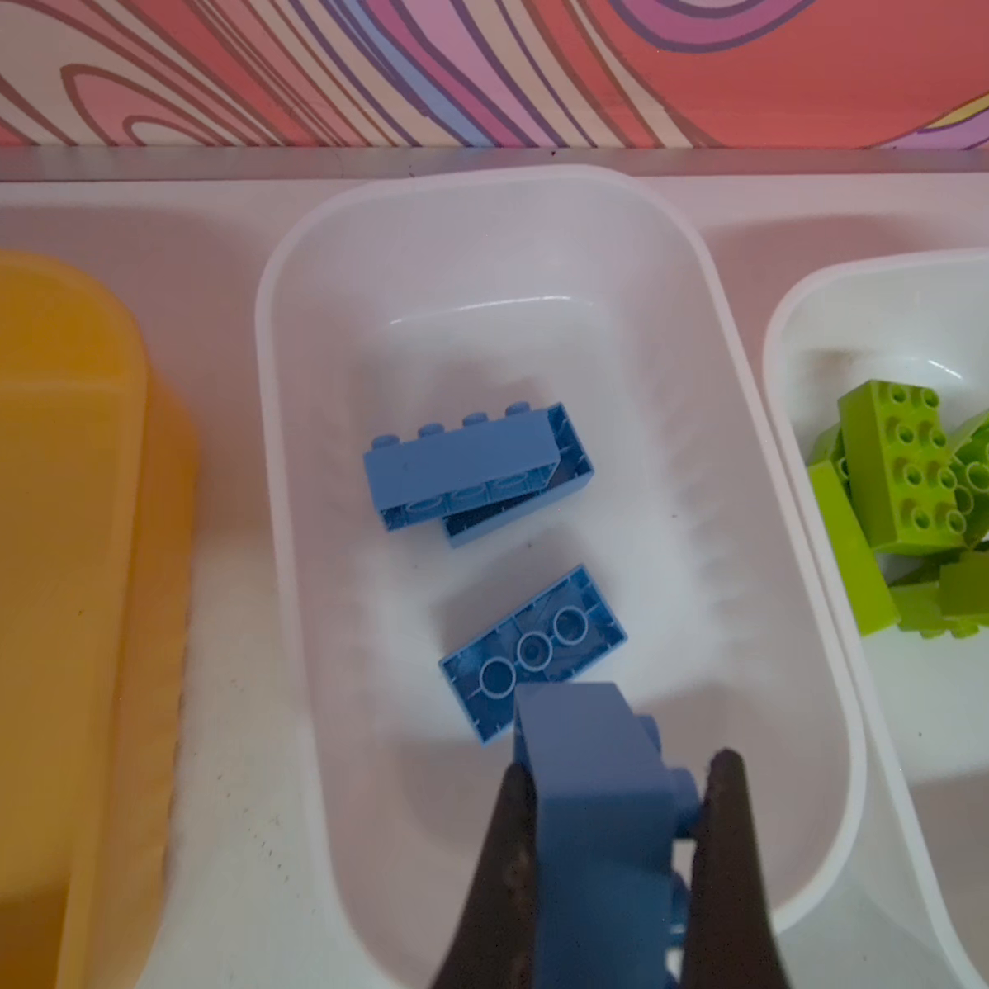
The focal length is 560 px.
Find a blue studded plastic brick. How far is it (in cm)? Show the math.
Position in the image: (559, 634)
Edges: (461, 703), (605, 604)
Apparent size = sqrt((605 - 461)**2 + (703 - 604)**2) = 175 px
Real size ~ 6.3 cm
Depth = focal length * real size / apparent size = 560 * 6.3 / 175 = 20.2 cm
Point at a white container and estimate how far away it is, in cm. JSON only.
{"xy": [460, 294], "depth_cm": 25.1}
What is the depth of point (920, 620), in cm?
23.2
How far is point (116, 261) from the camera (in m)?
0.255
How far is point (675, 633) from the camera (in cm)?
23.4
